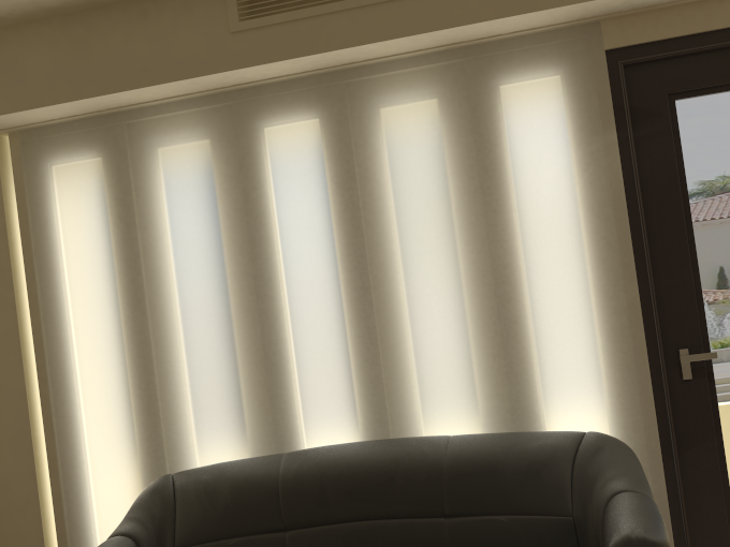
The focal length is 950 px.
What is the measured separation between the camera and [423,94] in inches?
168

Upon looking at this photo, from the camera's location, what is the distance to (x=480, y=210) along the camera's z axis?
13.8 ft

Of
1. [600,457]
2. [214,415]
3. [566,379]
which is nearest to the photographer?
[600,457]

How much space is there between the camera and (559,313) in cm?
411

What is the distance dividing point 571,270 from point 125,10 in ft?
7.54

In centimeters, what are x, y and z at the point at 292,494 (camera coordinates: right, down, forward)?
(-30, 92, 395)

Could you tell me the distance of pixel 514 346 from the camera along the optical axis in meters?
4.16

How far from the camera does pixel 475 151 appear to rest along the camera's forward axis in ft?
13.8

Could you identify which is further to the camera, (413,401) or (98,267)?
(98,267)

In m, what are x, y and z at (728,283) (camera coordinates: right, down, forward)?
(1.55, 0.04, 4.02)

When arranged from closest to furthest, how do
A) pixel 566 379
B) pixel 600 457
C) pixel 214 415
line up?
pixel 600 457
pixel 566 379
pixel 214 415

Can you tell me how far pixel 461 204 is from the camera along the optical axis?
4.22m

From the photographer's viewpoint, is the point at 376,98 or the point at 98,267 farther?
the point at 98,267

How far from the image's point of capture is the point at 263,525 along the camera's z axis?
3.96 meters

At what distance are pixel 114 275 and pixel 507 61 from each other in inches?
82.7

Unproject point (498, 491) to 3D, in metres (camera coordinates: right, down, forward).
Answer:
(0.53, 0.86, 3.74)

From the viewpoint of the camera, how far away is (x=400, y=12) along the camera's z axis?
13.2 feet

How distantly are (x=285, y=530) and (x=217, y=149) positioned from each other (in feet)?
5.82

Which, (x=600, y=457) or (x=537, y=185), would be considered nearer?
(x=600, y=457)

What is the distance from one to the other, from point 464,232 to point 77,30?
1.97 m

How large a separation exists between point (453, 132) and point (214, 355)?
59.7 inches

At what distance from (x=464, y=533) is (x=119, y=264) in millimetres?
2086

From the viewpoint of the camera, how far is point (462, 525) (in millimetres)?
3754
